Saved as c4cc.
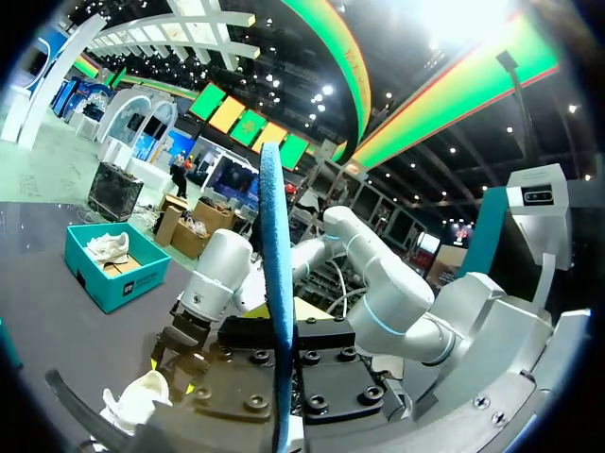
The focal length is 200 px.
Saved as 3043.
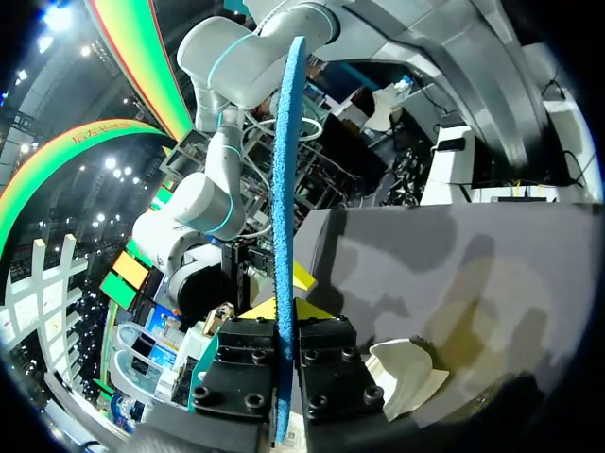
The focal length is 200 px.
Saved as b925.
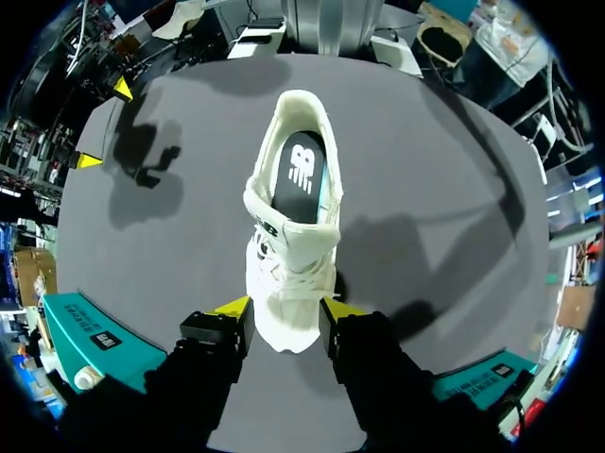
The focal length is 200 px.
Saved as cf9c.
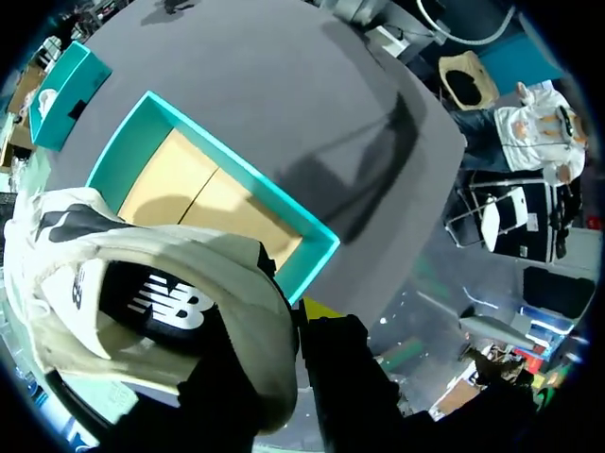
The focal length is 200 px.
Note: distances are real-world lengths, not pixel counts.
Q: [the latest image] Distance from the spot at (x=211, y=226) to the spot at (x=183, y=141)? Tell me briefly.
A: 0.18 m
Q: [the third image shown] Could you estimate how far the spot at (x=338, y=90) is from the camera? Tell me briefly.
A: The spot at (x=338, y=90) sits about 0.29 m away.
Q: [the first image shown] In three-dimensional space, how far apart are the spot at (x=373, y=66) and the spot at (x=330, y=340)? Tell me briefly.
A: Looks like 5.27 m.
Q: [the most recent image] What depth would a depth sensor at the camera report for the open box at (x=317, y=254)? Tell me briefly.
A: Approximately 0.28 m.
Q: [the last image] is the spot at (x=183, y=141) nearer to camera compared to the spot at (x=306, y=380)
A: Yes
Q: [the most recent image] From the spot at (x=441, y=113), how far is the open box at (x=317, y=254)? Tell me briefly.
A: My estimate is 0.63 m.
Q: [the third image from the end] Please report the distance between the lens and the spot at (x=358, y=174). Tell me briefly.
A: It's 2.55 m away.
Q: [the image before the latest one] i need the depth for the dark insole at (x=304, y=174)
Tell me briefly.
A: 0.23 m, roughly.
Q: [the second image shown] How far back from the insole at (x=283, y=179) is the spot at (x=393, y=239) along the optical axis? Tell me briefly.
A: Looks like 0.32 m.
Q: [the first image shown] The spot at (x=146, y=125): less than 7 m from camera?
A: Yes
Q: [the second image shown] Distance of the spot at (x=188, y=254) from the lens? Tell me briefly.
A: 0.24 m from the camera.
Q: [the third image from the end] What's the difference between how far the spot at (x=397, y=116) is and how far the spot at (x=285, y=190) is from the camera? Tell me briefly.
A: The spot at (x=397, y=116) sits 1.50 m further back.
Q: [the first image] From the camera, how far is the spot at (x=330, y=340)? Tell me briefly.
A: The depth is 0.07 m.
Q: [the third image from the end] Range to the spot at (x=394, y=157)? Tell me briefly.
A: Looks like 1.98 m.
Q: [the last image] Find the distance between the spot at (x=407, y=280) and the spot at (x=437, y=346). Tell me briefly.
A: Approximately 1.28 m.
